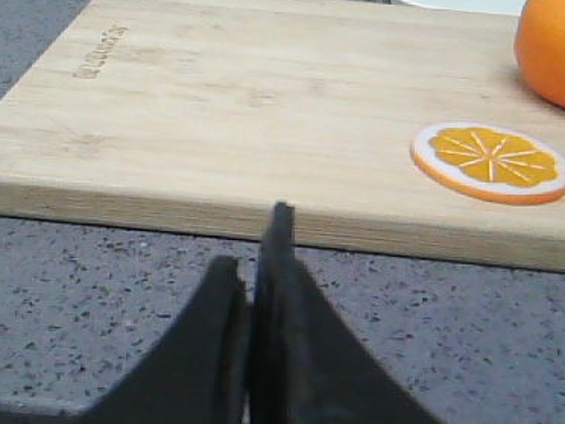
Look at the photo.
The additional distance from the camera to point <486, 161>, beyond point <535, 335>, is 5 centimeters.
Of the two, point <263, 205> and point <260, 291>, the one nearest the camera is point <260, 291>.
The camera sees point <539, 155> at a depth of 29 centimeters.
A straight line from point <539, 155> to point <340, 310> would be 11 centimeters long.
